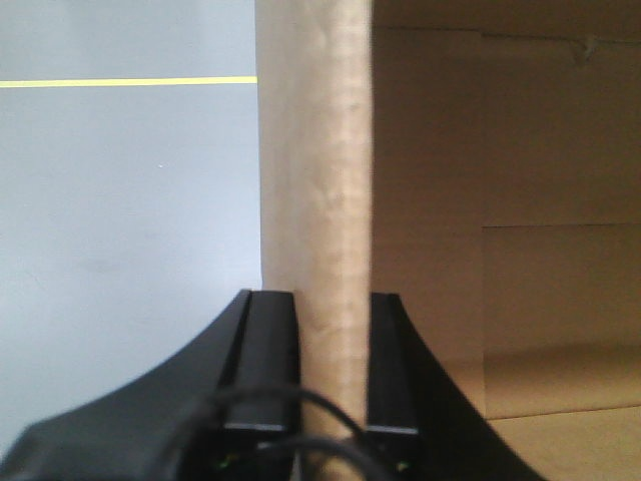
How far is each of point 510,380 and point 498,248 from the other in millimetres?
88

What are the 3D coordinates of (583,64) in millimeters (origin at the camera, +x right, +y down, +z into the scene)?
(191, -106, 346)

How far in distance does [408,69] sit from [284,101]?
0.220 meters

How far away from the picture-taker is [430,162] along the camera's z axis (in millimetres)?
328

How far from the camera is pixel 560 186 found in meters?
0.346

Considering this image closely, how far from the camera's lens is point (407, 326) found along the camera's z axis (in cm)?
9.7

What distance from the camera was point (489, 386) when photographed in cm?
32.7

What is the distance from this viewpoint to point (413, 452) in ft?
0.229

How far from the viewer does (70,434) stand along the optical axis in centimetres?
6.0

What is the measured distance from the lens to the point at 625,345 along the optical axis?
0.347 m

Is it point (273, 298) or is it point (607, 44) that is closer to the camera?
point (273, 298)

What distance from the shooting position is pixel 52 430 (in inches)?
2.41

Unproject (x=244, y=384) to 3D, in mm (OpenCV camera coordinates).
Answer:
(-10, 27, 79)

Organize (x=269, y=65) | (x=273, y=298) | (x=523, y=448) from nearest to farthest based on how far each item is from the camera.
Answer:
(x=273, y=298)
(x=269, y=65)
(x=523, y=448)

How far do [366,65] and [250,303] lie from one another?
0.054 meters

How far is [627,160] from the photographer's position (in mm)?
356

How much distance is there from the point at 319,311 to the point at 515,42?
0.314 metres

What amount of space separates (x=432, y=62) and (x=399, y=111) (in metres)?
0.038

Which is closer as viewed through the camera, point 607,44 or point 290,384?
point 290,384

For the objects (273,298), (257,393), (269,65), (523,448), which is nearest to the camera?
(257,393)

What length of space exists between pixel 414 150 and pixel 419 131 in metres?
0.013

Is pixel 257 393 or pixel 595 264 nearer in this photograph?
pixel 257 393

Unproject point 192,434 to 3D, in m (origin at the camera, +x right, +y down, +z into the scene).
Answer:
(-0.015, 0.028, 0.063)
